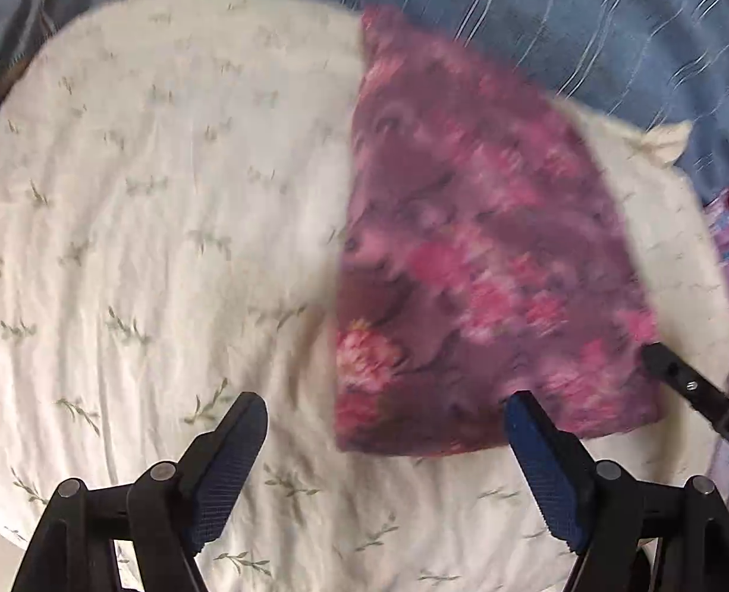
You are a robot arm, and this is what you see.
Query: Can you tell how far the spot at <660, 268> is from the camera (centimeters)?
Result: 30 centimeters.
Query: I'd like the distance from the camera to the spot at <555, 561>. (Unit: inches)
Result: 7 inches.
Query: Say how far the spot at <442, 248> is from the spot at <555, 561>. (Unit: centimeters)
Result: 22 centimeters.
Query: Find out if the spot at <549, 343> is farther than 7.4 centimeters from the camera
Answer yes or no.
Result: Yes.
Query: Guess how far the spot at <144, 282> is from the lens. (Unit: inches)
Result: 6 inches.
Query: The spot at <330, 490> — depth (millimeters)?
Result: 161 millimeters.
